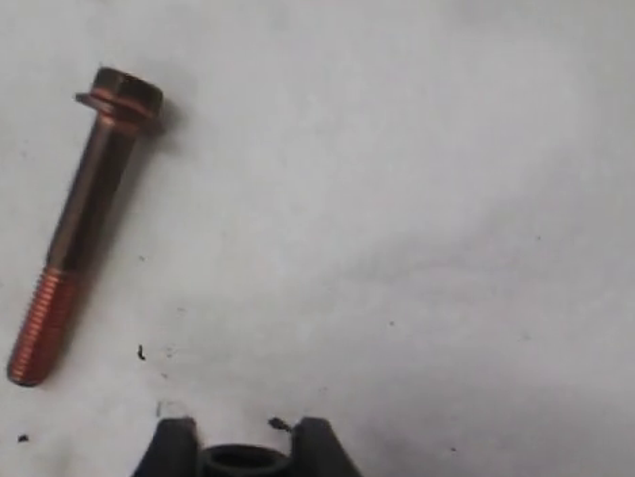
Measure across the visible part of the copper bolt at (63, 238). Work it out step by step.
True size ≈ 7.5 cm
Opposite edges: (7, 374), (130, 76)
Size in pixels = √((130 - 7)² + (374 - 76)²) = 322 px
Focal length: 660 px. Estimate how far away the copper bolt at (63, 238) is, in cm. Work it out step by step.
Depth = focal length × true size / size in pixels = 660 × 7.5 / 322 = 15.4 cm
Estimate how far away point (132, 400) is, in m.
0.160
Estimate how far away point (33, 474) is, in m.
0.164
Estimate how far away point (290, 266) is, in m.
0.154
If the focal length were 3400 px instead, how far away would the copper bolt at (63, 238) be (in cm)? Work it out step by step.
Depth = focal length × true size / size in pixels = 3400 × 7.5 / 322 = 79.2 cm
